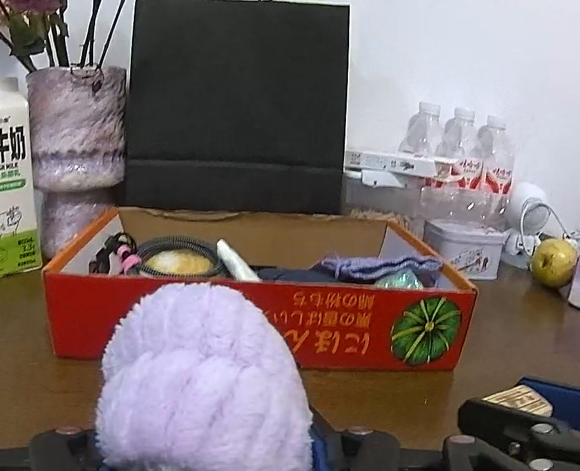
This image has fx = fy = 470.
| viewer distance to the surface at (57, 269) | 31.7 cm. |
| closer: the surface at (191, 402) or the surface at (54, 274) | The surface at (191, 402). |
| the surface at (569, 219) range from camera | 77.1 cm. |
